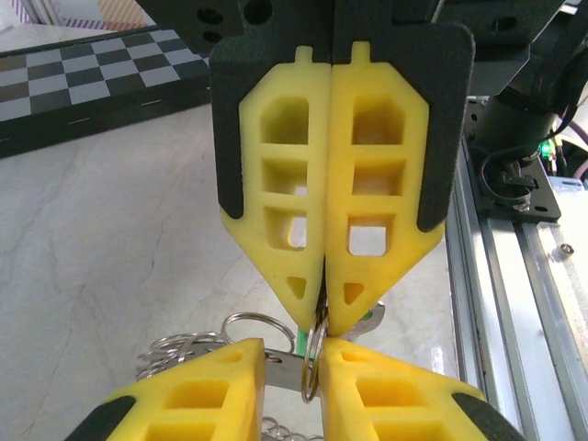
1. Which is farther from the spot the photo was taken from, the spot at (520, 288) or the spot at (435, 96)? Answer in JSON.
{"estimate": "spot at (520, 288)"}
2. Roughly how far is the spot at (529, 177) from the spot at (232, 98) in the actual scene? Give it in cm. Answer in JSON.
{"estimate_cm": 35.4}
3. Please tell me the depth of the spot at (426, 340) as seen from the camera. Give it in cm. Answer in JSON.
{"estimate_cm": 24.8}
